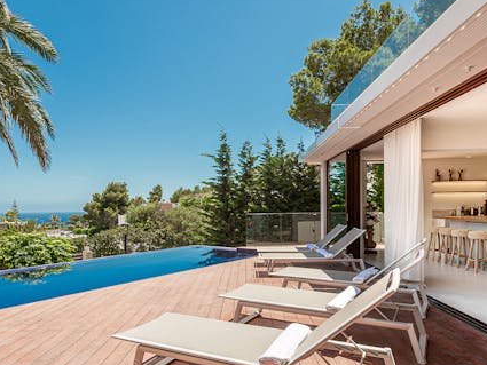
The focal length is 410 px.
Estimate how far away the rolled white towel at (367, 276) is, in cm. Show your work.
Edges: (352, 283), (378, 268)
Real size ≈ 32.1 cm
Size in the image = √((378 − 352)² + (283 − 268)²) = 30 px
Distance = focal length × real size ÷ size in the image = 410 × 32.1 ÷ 30 = 438.7 cm
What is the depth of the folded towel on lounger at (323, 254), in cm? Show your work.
Edges: (316, 249), (331, 256)
Real size ≈ 29.7 cm
Size in the image = √((331 − 316)² + (256 − 249)²) = 17 px
Distance = focal length × real size ÷ size in the image = 410 × 29.7 ÷ 17 = 716.3 cm
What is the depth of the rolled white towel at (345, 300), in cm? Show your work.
Edges: (328, 310), (357, 287)
Real size ≈ 31.3 cm
Size in the image = √((357 − 328)² + (310 − 287)²) = 37 px
Distance = focal length × real size ÷ size in the image = 410 × 31.3 ÷ 37 = 346.8 cm
